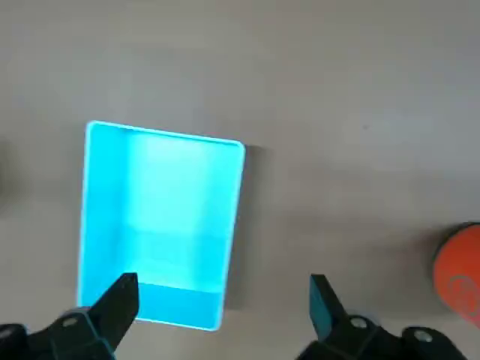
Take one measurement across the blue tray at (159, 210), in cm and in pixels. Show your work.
True span: about 33.7 cm
Opposite edges: (140, 318), (167, 132)
Span in pixels = sqrt((167 - 140)^2 + (318 - 132)^2) = 188 px
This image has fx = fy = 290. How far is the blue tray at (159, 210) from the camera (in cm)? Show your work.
Depth = focal length * true span / span in pixels = 290 * 33.7 / 188 = 52.0 cm
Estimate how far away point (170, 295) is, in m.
0.566
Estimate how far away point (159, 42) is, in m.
0.516
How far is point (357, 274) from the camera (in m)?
0.573
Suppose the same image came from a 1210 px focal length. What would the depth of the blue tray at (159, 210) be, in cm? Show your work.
Depth = focal length * true span / span in pixels = 1210 * 33.7 / 188 = 216.9 cm
